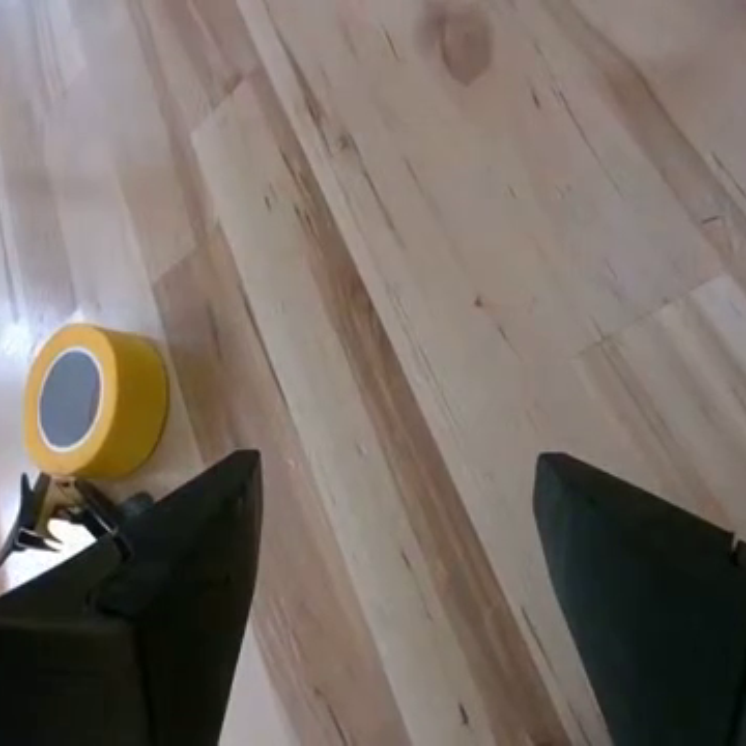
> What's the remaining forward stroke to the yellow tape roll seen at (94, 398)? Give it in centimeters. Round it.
Roughly 14 centimeters ahead of the tips.
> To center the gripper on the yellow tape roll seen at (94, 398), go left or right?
Hmm, left.
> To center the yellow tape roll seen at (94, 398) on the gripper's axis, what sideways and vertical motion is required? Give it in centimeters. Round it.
You'd move 10 centimeters to the left and 4 centimeters down.
